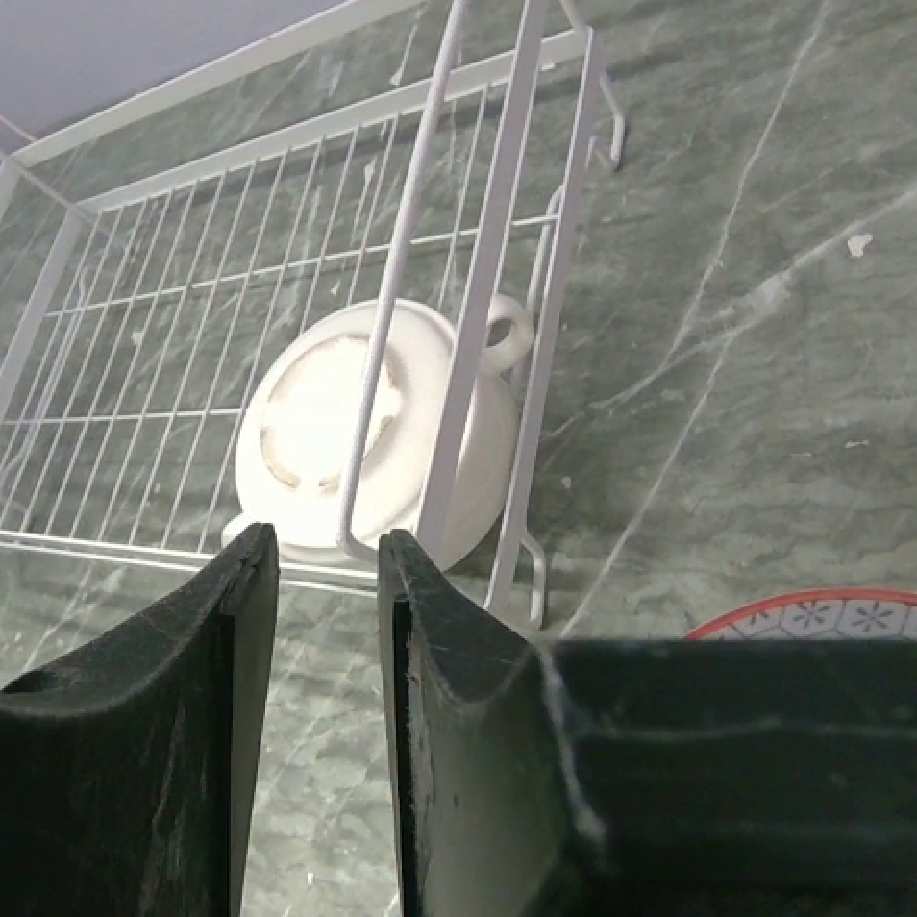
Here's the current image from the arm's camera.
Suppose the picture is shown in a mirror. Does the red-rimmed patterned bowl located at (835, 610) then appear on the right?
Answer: no
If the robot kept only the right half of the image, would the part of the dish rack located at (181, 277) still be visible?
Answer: no
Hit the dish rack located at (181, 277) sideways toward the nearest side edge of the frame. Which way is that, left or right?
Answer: left
